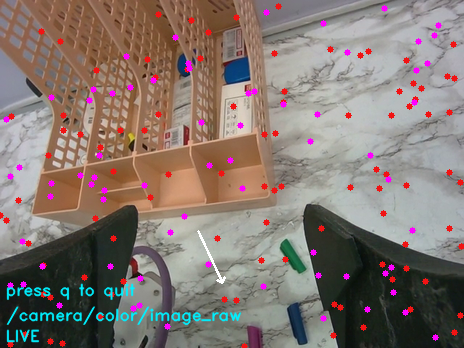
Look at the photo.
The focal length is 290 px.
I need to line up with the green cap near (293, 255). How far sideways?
Right 8.0 cm
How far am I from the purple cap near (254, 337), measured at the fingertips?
Roughly 24.2 cm
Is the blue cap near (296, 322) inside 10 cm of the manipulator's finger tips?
Nope
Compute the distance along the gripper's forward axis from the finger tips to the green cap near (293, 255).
Roughly 6.0 cm
